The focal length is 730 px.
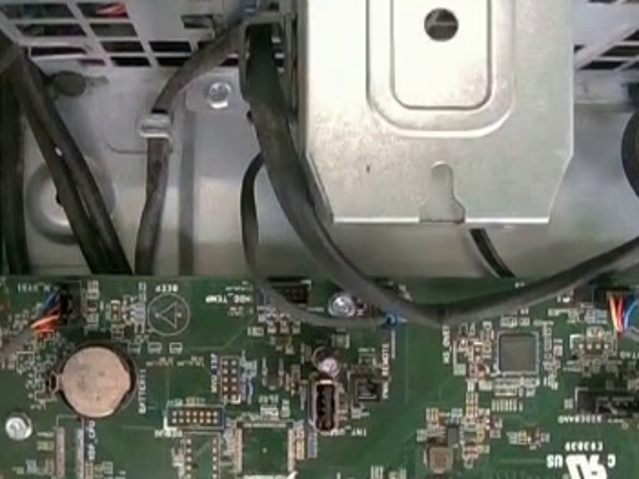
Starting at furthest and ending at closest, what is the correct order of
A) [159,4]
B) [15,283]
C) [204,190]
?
[204,190], [15,283], [159,4]

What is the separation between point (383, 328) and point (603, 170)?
0.287 ft

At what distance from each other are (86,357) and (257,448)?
0.06 meters

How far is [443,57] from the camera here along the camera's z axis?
0.13 metres

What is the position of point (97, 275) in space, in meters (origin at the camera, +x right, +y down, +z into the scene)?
(-0.065, 0.011, 0.206)

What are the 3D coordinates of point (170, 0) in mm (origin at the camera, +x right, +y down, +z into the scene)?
(-35, -55, 167)

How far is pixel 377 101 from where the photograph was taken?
13.2 centimetres

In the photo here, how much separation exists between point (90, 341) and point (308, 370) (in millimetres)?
64

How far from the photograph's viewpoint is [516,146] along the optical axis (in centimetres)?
13.4

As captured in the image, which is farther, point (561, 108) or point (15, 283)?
point (15, 283)

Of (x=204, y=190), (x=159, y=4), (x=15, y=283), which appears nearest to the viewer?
(x=159, y=4)

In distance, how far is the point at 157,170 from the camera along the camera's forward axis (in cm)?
22.2

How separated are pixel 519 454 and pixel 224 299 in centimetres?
9.8

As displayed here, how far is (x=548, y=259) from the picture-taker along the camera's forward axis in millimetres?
232

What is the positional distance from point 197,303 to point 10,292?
0.06 m

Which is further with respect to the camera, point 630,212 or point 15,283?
point 630,212

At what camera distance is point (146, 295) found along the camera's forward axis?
8.15 inches

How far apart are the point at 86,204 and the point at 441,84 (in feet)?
0.41

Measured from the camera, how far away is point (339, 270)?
158 mm

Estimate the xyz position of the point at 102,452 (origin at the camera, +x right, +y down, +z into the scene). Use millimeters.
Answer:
(-63, 62, 203)

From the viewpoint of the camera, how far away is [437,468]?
21.0 cm

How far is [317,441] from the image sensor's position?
20.9 centimetres
